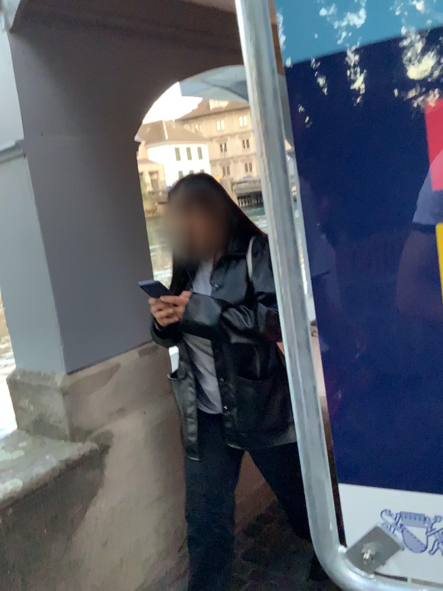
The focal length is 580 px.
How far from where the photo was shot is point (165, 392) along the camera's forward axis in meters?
2.25

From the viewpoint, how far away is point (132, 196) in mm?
2166

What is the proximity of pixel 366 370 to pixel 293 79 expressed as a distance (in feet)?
0.88

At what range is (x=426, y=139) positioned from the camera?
46cm

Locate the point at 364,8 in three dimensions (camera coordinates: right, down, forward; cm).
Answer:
(12, -23, 46)

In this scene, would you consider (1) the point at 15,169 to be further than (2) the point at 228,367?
Yes

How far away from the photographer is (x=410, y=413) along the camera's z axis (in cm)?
52

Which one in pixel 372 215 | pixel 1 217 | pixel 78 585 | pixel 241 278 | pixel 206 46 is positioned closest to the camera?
pixel 372 215

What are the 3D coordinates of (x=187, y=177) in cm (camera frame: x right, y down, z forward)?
(-10, -36, 176)

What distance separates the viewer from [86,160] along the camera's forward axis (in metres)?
1.97

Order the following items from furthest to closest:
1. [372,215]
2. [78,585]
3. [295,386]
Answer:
1. [78,585]
2. [295,386]
3. [372,215]

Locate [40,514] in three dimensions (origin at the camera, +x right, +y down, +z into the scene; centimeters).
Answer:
(-54, 65, 175)

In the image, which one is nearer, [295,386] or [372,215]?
[372,215]

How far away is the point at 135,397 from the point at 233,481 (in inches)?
21.1

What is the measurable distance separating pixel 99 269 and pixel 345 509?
1584 millimetres

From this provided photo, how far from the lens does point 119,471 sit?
78.9 inches

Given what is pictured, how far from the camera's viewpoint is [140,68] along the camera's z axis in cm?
214

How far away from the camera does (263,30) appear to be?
0.48 m

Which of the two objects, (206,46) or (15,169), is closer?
(15,169)

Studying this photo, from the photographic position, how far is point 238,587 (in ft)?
6.84

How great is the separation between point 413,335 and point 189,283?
1.27 meters

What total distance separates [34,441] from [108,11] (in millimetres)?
1491

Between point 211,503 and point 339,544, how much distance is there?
4.47 ft
